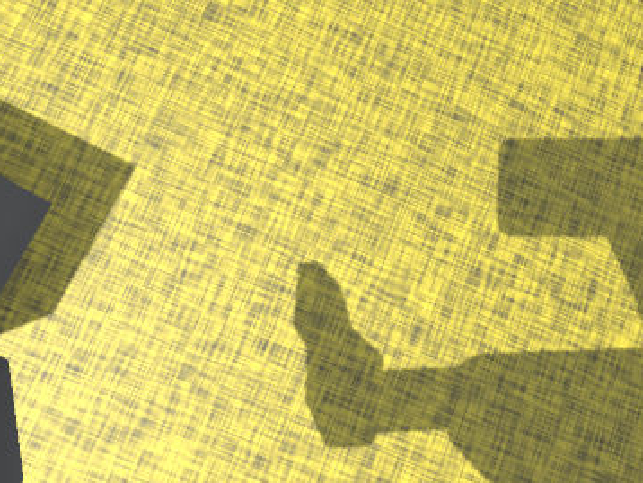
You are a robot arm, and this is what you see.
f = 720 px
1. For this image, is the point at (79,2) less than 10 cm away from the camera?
no
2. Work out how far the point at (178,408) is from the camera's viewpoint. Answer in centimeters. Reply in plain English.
It's 25.2 cm away.
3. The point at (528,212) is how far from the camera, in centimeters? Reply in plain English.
I'd estimate 27.3 cm.
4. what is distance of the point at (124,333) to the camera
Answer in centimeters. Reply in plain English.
Estimated at 25.3 cm.
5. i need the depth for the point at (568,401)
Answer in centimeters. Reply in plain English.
The point at (568,401) sits about 26.8 cm away.
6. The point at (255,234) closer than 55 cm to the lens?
yes
